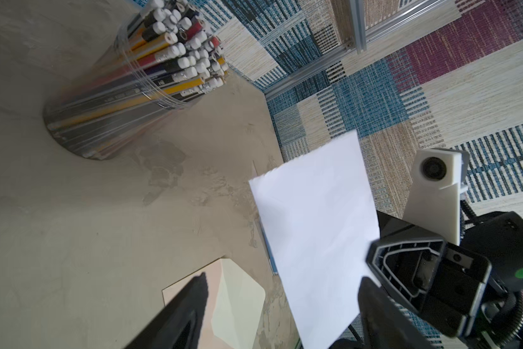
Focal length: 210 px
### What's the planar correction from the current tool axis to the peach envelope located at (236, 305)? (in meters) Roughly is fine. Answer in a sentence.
The sideways and vertical offset from the gripper's axis to the peach envelope located at (236, 305) is 0.08 m left and 0.28 m down.

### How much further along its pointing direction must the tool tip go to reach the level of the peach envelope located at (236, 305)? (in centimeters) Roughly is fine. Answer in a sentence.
In the gripper's forward direction, the gap from the tips to the peach envelope located at (236, 305) measures 17 cm.

